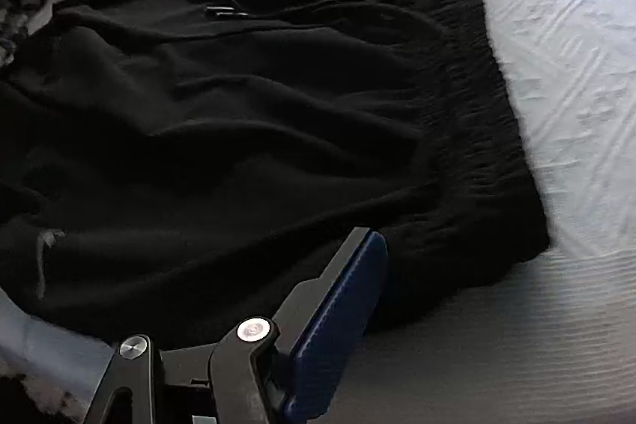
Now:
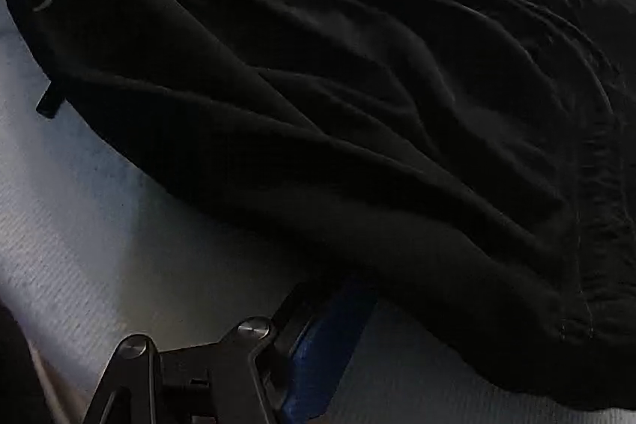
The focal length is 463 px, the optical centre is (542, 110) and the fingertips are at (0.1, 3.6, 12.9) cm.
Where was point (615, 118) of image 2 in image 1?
[454, 33]
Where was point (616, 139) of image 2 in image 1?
[460, 49]
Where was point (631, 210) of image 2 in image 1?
[486, 98]
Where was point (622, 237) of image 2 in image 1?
[477, 128]
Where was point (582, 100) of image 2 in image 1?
[425, 39]
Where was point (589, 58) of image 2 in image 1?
out of view
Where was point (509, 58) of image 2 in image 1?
[350, 52]
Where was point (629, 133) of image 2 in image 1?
[470, 37]
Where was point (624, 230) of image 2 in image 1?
[477, 121]
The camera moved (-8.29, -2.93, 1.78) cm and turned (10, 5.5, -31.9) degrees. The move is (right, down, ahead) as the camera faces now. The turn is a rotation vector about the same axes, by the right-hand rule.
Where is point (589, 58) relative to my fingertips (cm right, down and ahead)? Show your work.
Same point in image 1: out of view, so can't triangulate
Estimated depth ≈ 22.6 cm
Right of the camera = (x − centre x) × depth / focal length = (589 − 542) × 22.6 / 463 = 2.3 cm
Down from the camera = (y − centre y) × depth / focal length = (58 − 110) × 22.6 / 463 = -2.5 cm
From the fingertips = (right, down, depth) − fingertips = (2.3, -2.5, 22.6) − (0.1, 3.6, 12.9) = (2.2, -6.1, 9.7) cm
Would closing now pinch that exact spot? no
